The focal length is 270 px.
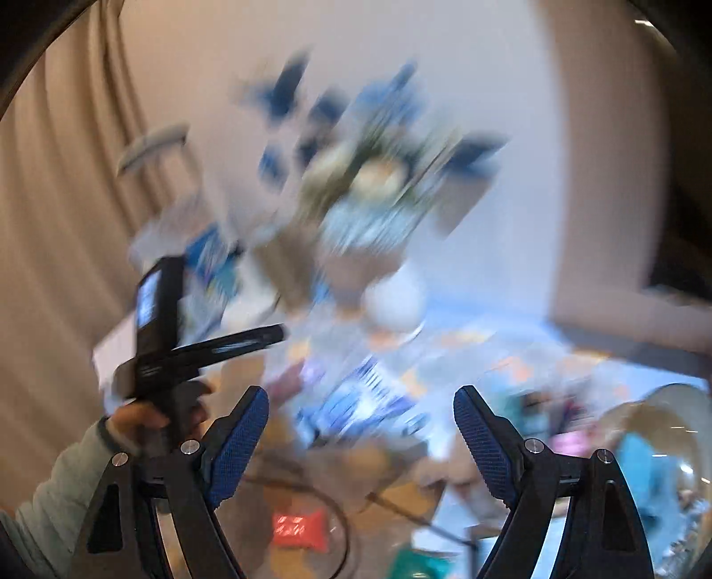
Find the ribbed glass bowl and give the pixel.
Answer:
(667, 400)

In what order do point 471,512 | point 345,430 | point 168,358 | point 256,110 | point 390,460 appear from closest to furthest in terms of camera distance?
point 168,358, point 471,512, point 390,460, point 345,430, point 256,110

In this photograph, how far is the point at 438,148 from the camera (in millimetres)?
284

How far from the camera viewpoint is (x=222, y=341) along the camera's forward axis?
0.675 feet

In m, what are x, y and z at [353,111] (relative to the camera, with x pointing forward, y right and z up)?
(0.297, -0.008, 0.274)

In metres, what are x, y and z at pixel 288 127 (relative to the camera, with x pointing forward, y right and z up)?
(0.360, -0.115, 0.304)

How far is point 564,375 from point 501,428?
0.937 feet

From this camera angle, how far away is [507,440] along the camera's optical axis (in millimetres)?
73

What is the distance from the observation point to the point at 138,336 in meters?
0.184

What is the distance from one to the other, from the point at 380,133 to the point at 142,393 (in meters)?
0.385

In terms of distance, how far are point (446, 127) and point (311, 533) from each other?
47.8cm

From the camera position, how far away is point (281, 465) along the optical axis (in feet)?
0.960

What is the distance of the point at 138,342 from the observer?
18.1 cm

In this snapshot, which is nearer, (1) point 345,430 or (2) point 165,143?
(1) point 345,430

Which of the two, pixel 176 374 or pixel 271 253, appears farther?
pixel 271 253

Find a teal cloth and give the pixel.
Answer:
(641, 471)

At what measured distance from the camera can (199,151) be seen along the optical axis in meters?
0.485

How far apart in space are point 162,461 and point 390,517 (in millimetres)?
238

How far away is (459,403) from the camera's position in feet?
0.355
